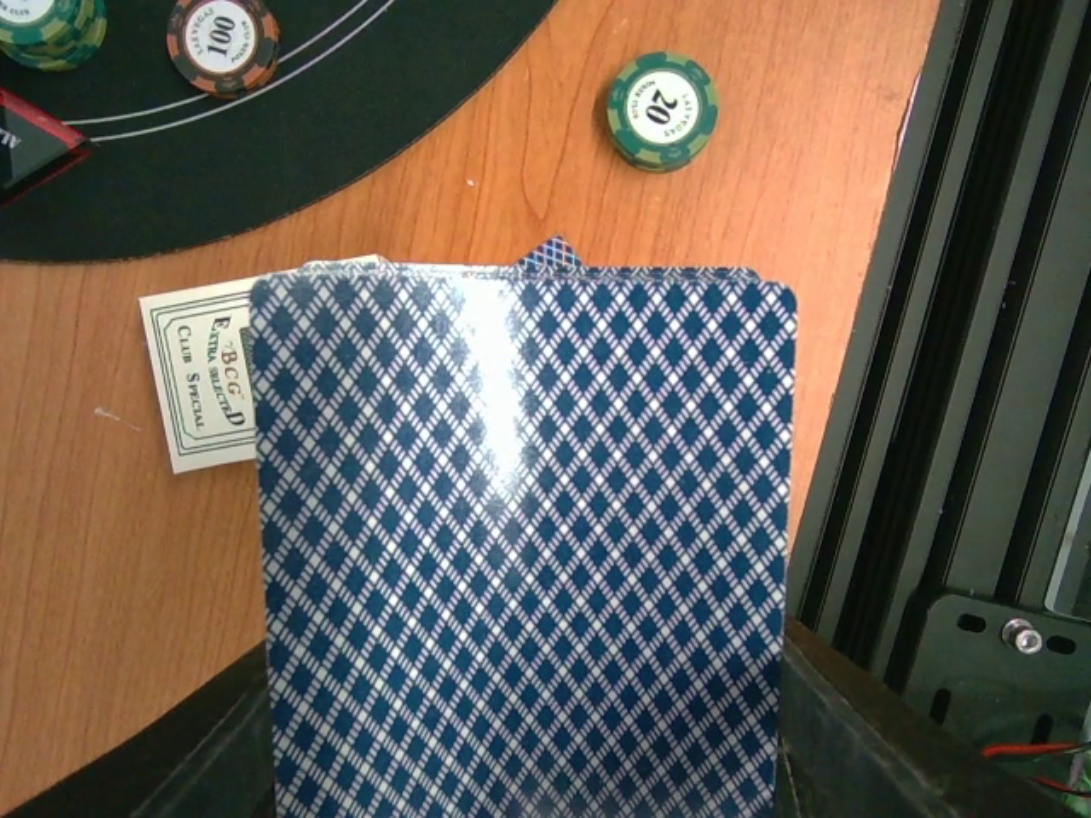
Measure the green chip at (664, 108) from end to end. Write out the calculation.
Physical span ≈ 4.2 cm
Endpoints: (620, 152), (702, 71)
Span in pixels = √((702 − 620)² + (152 − 71)²) = 115 px
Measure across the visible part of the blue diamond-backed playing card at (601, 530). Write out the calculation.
Physical span ≈ 5.8 cm
Endpoints: (263, 530), (785, 530)
Span in pixels = 785 − 263 = 522 px
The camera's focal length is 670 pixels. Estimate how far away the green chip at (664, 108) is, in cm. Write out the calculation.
Distance from the camera = focal length × physical span ÷ span in pixels = 670 × 4.2 ÷ 115 = 24.5 cm
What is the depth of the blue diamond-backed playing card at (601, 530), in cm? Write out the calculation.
Distance from the camera = focal length × physical span ÷ span in pixels = 670 × 5.8 ÷ 522 = 7.4 cm
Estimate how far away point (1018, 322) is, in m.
0.251
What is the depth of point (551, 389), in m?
0.074
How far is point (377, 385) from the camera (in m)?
0.071
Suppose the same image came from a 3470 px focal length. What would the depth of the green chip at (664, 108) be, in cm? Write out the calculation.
Distance from the camera = focal length × physical span ÷ span in pixels = 3470 × 4.2 ÷ 115 = 126.7 cm
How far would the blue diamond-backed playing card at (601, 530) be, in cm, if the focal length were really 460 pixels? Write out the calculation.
Distance from the camera = focal length × physical span ÷ span in pixels = 460 × 5.8 ÷ 522 = 5.1 cm
